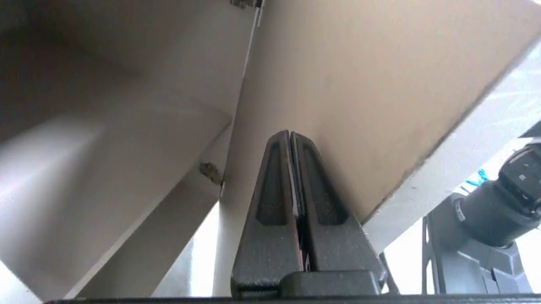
How much further from the lens than the surface at (147, 56) is the surface at (160, 217)?
Options: 4.1 cm | 8.2 cm | 5.8 cm | 11.6 cm
Answer:
11.6 cm
am i right that the surface at (55, 84) is further from camera than the surface at (186, 287)
Options: No | Yes
Answer:
No
Give me the range from the camera to the surface at (79, 135).
Options: 62.6 cm | 39.1 cm
Answer:
39.1 cm
The surface at (79, 135) to the surface at (186, 287), how far?
Options: 22.7 cm | 43.2 cm
Answer:
43.2 cm
Please report the distance between the lens and the surface at (133, 247).
Options: 54.7 cm | 82.7 cm | 36.2 cm
Answer:
54.7 cm
Estimate the true distance between the surface at (147, 56) and the surface at (133, 247).
Options: 348.0 cm | 37.1 cm | 165.0 cm | 78.3 cm
Answer:
37.1 cm
I'd like to know the distance between the surface at (55, 84) and the surface at (160, 217).
Options: 17.2 cm | 31.7 cm
Answer:
31.7 cm
In this picture, how far from the camera is the surface at (177, 113)?
Options: 47.1 cm | 28.2 cm
Answer:
47.1 cm
